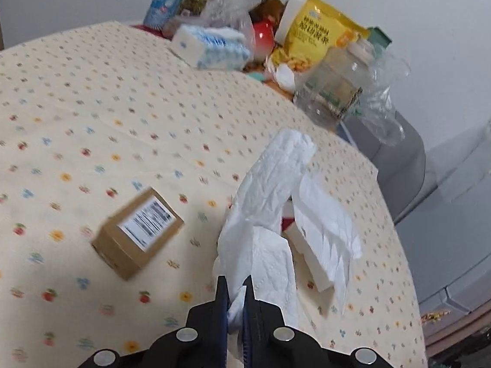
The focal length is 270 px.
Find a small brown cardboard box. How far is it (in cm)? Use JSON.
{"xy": [142, 227], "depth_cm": 14.2}
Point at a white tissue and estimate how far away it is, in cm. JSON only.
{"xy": [252, 246], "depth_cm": 12.9}
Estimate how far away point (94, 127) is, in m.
0.208
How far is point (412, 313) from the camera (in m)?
0.282
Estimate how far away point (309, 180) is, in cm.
21.7
